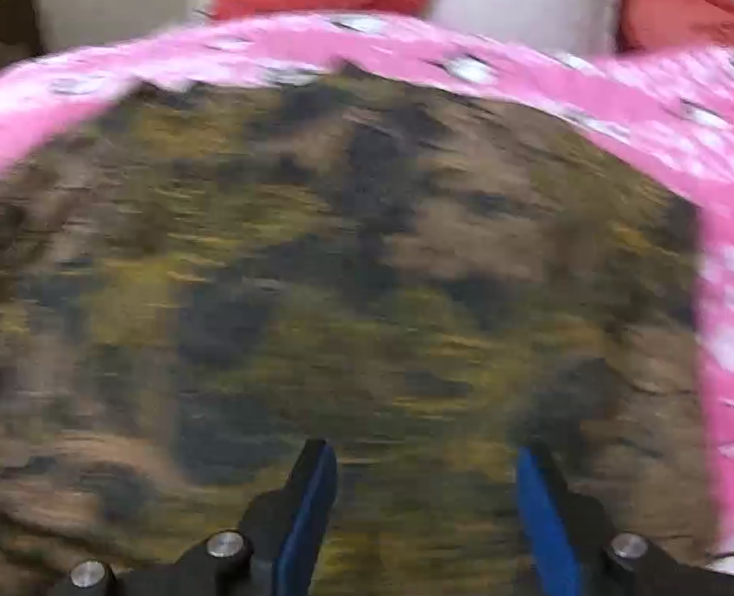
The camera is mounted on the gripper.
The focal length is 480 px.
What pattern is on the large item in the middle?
It has a camouflage-like pattern of brown, olive green and dark patches.
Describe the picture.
A blurry view from above a two-fingered gripper shows a large camouflage-patterned item on pink material with white markings, with red and whitish things behind.
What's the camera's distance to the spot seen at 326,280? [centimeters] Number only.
18.2
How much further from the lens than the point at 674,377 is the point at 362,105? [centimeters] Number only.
9.2
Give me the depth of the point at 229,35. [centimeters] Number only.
35.2
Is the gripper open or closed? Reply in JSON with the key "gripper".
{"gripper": "open"}
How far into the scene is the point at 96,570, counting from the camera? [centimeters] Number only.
6.5
